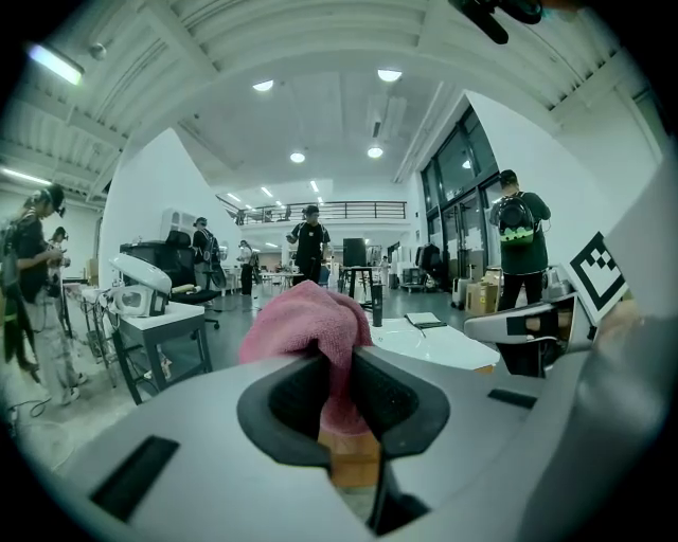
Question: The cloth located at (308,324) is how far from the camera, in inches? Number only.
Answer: 3.5

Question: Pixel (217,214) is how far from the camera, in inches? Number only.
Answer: 137.4

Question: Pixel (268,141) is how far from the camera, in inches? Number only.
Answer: 148.7

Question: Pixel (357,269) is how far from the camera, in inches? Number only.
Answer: 106.8

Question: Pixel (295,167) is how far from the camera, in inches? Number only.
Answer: 195.0

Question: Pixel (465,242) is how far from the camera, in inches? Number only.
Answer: 133.2

